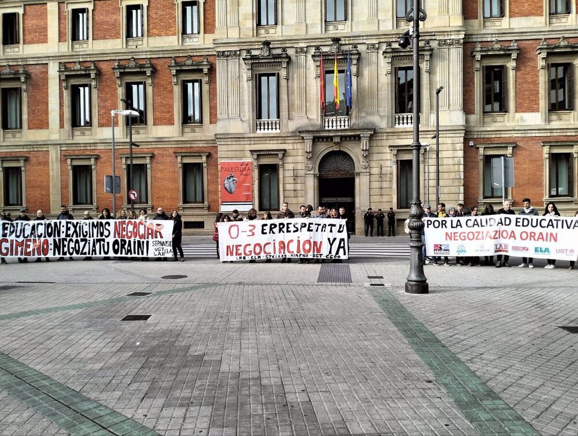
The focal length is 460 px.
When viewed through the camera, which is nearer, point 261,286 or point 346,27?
point 261,286

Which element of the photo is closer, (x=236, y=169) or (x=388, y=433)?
(x=388, y=433)

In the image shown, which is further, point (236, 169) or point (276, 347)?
point (236, 169)

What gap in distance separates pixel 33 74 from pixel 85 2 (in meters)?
6.11

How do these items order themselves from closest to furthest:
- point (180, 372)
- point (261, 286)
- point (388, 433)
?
point (388, 433) → point (180, 372) → point (261, 286)

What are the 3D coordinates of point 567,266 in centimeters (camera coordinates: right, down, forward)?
(872, 152, 1454)

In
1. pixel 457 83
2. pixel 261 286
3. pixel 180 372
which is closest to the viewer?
pixel 180 372

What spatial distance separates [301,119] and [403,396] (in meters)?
25.8

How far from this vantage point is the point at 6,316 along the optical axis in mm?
7918

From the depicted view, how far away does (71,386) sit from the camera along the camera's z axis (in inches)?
187

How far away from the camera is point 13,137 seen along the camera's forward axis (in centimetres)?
3234

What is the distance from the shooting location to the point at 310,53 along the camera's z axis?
28.8m

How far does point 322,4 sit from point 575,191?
19041 millimetres

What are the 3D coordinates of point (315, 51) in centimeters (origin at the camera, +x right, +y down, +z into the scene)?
(162, -1024, 2859)

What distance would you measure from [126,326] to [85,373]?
7.01 ft

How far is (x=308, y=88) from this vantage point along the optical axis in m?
28.9

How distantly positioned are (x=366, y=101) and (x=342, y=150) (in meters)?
3.29

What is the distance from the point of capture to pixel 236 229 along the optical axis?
16219 millimetres

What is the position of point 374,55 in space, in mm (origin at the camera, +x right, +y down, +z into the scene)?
(5177, -9827, 28219)

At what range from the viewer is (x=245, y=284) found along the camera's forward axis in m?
11.3

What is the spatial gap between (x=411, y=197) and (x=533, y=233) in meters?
14.0

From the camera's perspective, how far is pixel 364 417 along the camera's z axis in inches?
157

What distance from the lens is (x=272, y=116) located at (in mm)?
29547
